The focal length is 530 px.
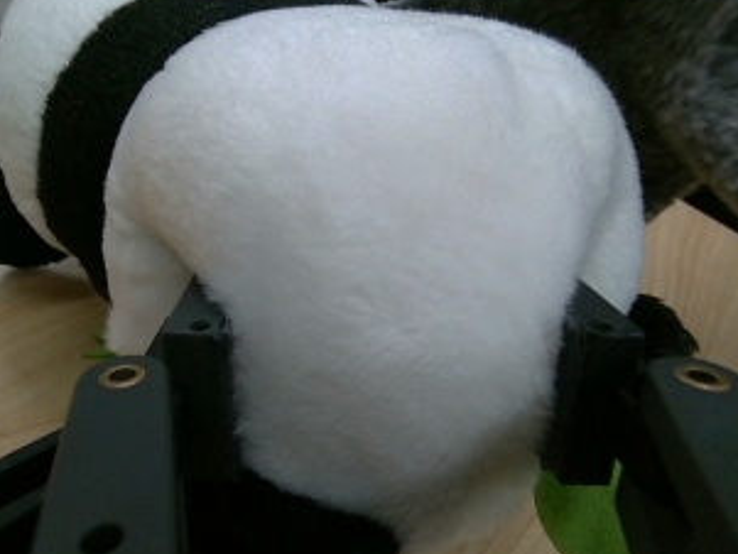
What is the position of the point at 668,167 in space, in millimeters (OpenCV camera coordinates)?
(103, -38, 193)

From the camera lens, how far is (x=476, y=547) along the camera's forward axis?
194 millimetres

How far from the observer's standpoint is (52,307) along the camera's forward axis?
0.205 metres

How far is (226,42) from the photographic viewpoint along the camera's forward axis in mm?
83

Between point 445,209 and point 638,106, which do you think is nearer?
point 445,209

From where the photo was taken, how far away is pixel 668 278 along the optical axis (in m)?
0.375

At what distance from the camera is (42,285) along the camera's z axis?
211 millimetres

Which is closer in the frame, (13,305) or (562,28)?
(562,28)

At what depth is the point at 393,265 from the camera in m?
0.077

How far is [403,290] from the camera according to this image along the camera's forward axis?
0.077 metres

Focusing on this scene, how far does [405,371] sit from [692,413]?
0.034m

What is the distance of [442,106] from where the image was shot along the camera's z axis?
0.081 metres

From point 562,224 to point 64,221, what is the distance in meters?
0.113

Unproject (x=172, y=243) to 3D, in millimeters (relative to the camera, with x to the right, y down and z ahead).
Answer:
(-32, -5, 85)

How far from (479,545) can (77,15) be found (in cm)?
20.4

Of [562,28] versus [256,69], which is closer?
[256,69]

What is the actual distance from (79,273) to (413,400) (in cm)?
19.8
